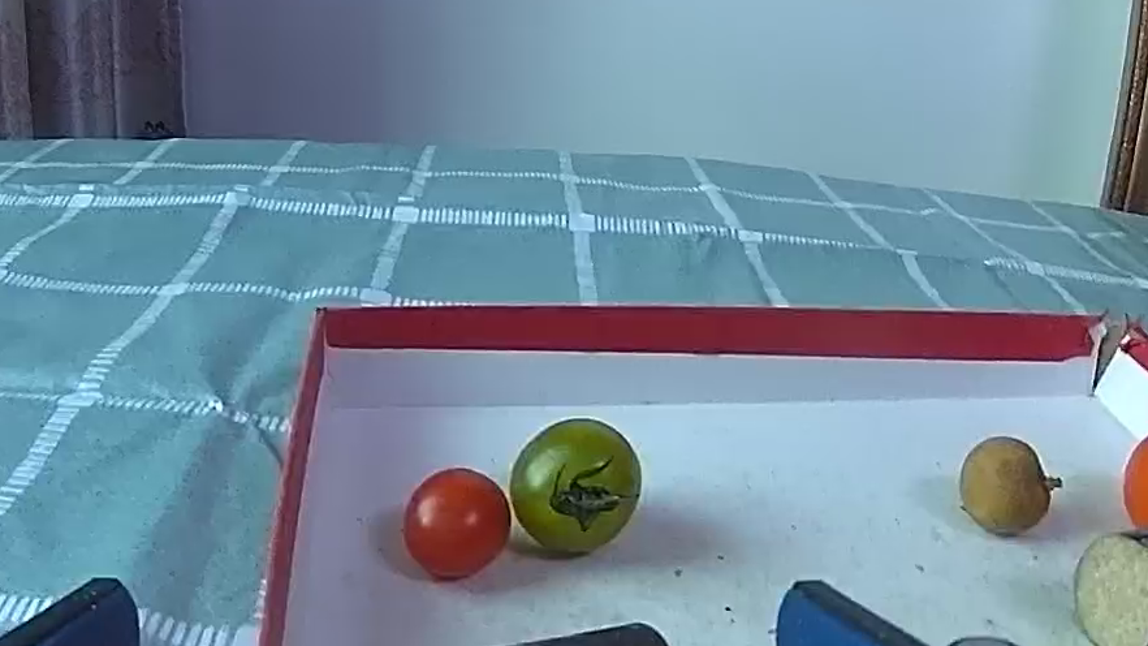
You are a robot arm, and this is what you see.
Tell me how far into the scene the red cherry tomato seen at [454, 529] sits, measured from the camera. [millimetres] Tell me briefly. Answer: Looking through the camera, the red cherry tomato seen at [454, 529] is about 235 mm away.
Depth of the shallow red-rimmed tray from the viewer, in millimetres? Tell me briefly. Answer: Along the camera's viewing axis, the shallow red-rimmed tray is 312 mm out.
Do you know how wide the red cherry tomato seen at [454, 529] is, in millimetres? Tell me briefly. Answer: The width across the red cherry tomato seen at [454, 529] works out to 28 mm.
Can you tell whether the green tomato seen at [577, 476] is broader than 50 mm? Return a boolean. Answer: false
